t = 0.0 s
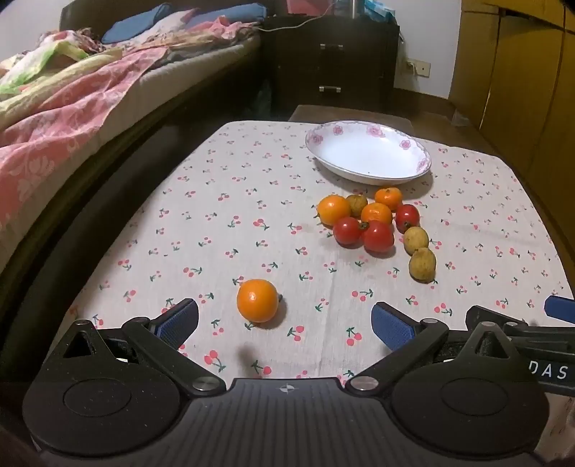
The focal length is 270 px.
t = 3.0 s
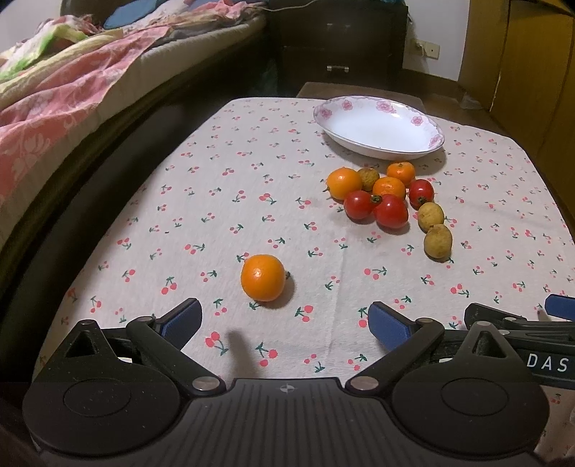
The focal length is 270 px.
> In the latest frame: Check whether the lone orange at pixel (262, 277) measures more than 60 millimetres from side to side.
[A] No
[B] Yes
A
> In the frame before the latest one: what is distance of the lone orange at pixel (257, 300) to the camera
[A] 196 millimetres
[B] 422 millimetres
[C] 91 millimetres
A
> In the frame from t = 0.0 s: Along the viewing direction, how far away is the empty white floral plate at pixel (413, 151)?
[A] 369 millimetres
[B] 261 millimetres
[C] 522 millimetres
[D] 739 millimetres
A
